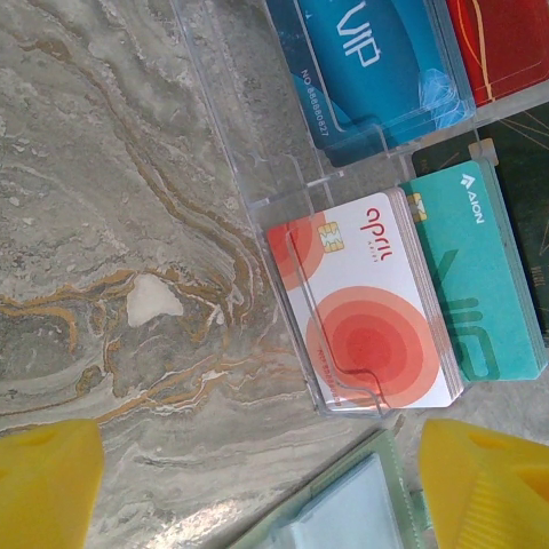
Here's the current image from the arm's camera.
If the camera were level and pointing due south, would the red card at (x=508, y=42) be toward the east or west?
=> west
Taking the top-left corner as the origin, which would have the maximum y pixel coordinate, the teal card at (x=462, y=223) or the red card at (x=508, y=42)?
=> the teal card
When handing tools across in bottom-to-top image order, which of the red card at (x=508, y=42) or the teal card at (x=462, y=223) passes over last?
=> the red card
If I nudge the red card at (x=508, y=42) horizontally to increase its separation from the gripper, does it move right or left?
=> right
